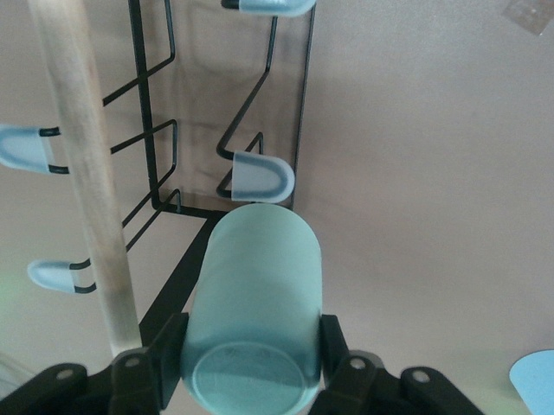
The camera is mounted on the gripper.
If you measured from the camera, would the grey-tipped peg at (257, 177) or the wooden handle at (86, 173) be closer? wooden handle
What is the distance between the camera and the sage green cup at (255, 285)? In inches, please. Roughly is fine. 5
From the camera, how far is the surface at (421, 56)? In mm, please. 235
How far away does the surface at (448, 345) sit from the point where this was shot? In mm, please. 366
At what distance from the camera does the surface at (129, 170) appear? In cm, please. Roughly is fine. 31
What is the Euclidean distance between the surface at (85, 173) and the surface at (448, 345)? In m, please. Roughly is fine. 0.39
